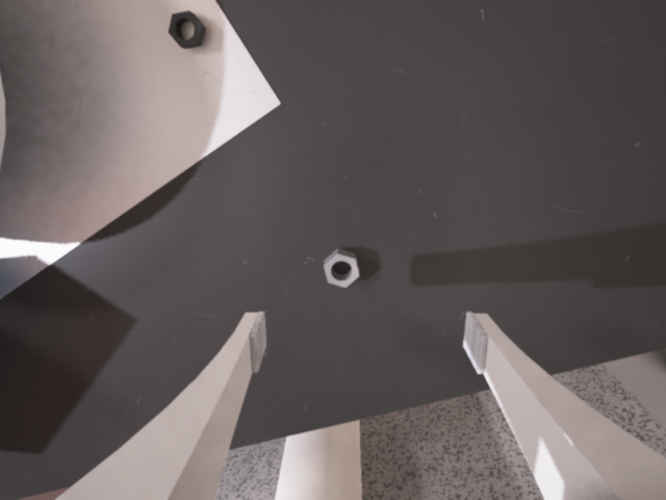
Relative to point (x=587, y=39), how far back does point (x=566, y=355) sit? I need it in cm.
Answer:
Estimated 5.0 centimeters.
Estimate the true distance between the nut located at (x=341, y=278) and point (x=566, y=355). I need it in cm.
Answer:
I'd say 12.9 centimeters.
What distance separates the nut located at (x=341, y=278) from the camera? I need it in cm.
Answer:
Looks like 21.6 centimeters.
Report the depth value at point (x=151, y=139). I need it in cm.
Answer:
Depth: 20.2 centimeters.
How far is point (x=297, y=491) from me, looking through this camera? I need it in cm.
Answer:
41.0 centimeters from the camera.
